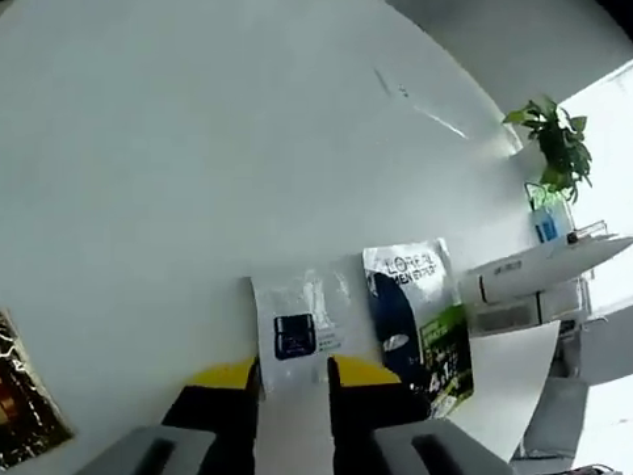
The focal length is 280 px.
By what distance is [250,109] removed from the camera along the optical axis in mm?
160

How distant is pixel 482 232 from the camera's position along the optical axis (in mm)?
327

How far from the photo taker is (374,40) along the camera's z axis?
1.190 ft

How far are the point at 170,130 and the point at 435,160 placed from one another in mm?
283

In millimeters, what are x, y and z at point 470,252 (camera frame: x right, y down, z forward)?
(176, 18, 281)

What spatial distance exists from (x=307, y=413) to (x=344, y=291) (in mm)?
71

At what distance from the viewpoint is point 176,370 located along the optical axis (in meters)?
0.09

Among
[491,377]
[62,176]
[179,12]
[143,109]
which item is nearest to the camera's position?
[62,176]

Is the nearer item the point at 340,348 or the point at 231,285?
the point at 231,285

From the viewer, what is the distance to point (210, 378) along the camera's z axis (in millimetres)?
86

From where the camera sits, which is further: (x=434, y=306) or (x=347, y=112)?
(x=347, y=112)

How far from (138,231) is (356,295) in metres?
0.12

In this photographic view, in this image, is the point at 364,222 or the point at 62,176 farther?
the point at 364,222

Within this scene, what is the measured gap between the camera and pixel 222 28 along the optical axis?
173 millimetres

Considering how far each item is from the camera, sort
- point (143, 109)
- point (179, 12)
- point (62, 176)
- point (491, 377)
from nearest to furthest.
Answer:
1. point (62, 176)
2. point (143, 109)
3. point (179, 12)
4. point (491, 377)

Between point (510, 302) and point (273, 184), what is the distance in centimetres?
19.5

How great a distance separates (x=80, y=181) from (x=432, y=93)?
1.675ft

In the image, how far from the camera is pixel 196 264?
11.3 centimetres

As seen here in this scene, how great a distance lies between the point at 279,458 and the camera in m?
0.10

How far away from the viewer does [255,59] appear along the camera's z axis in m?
0.18

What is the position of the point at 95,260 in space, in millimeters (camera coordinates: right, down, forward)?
(-89, 10, 86)

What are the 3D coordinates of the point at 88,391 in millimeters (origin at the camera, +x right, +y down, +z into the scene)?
(-85, 61, 67)

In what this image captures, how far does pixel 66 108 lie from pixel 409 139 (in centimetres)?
29.9
